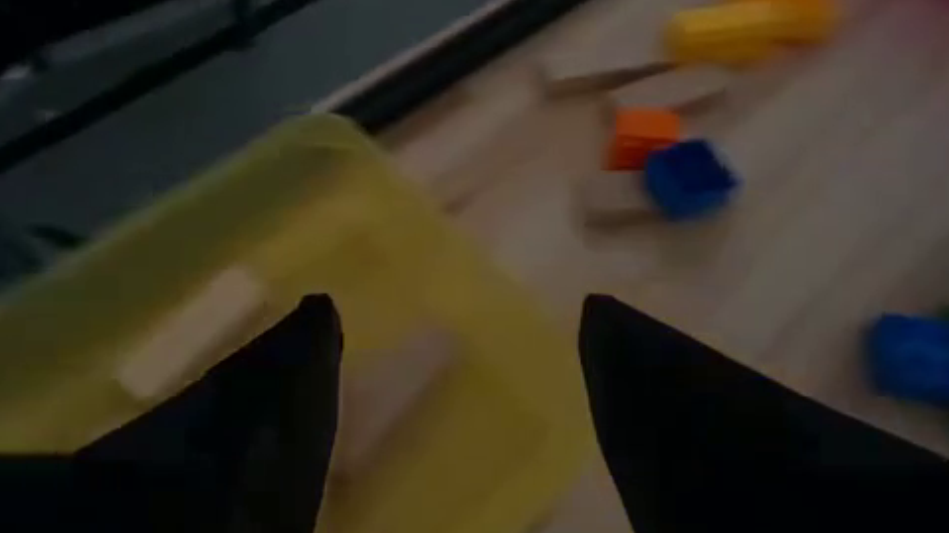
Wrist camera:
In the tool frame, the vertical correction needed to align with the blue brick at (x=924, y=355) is 9.6 centimeters down.
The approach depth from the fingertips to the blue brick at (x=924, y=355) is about 14.6 centimeters.
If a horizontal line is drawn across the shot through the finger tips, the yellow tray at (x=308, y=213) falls above it.
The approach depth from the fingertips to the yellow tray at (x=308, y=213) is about 21.2 centimeters.
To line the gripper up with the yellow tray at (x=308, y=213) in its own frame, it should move 6.3 centimeters to the left and 5.3 centimeters down.
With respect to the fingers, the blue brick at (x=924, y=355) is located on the right.
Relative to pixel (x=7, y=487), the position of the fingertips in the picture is higher.
